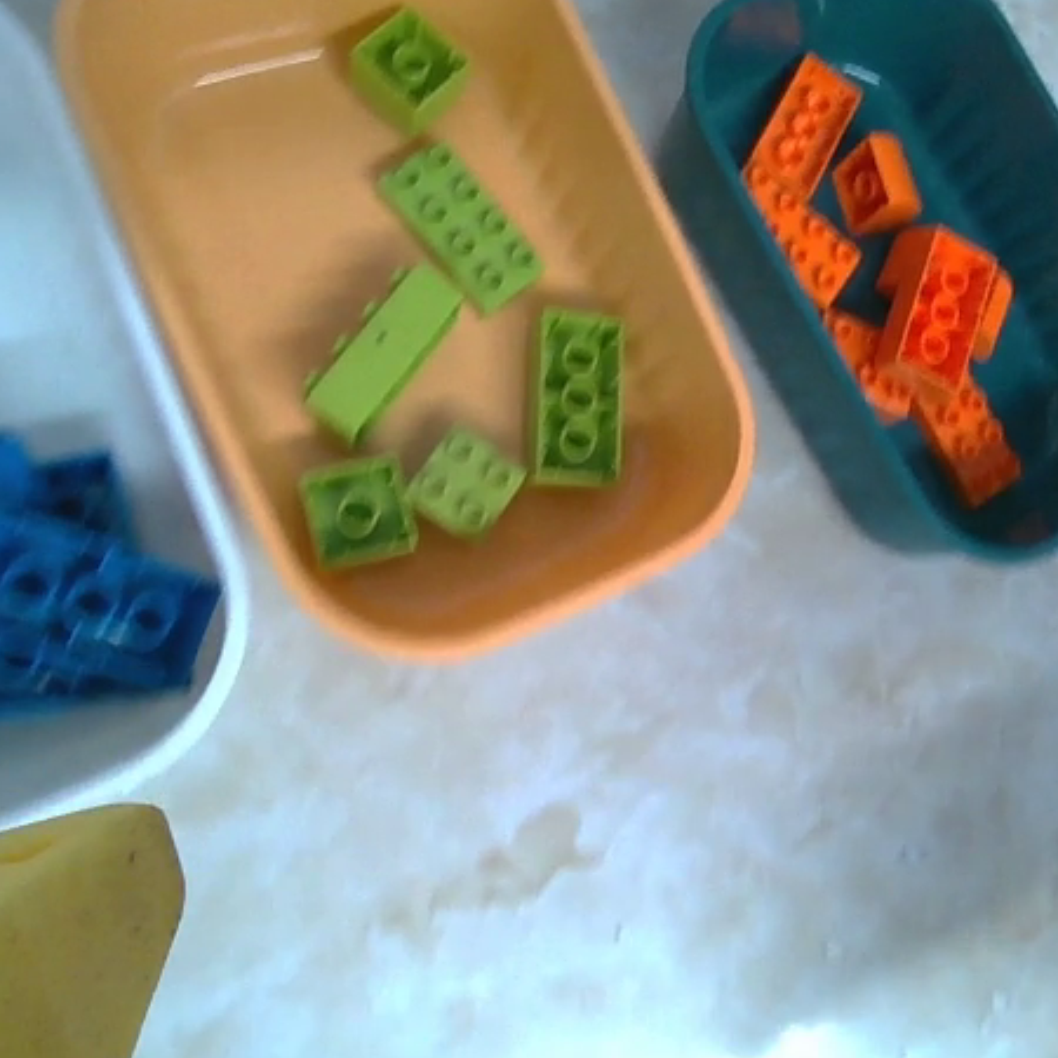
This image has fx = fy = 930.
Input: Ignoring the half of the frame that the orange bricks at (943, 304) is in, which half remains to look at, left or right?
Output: left
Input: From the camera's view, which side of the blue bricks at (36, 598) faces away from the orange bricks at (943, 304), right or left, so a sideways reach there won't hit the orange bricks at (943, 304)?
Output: left
